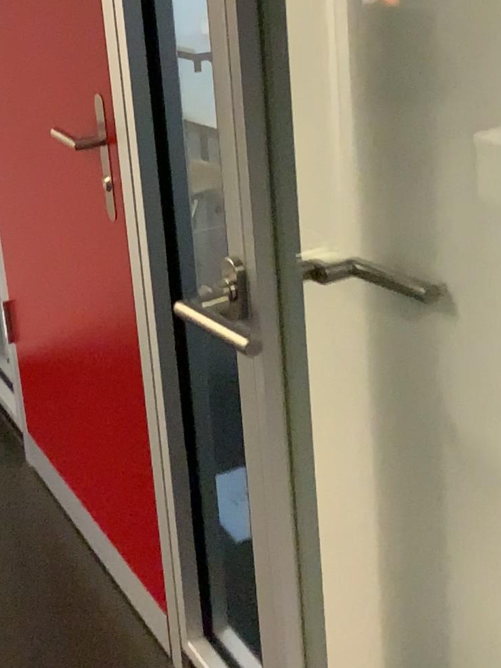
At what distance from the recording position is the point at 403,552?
1.30 metres

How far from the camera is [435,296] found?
1.11 meters

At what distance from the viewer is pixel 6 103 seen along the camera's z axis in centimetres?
235

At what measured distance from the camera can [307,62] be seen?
3.99 ft

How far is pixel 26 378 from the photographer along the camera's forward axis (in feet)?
8.54

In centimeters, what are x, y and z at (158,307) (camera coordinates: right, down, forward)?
(-15, -5, 182)

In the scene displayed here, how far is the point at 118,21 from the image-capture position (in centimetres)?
171

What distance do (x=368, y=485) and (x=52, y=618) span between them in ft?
4.18

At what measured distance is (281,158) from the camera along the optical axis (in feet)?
3.43

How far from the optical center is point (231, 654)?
2040mm

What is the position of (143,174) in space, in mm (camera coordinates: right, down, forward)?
(-173, -259, 1747)

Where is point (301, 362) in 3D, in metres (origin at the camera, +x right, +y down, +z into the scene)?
(0.05, 0.03, 1.14)

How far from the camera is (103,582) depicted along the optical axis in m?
2.46

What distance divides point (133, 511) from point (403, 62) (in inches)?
54.9
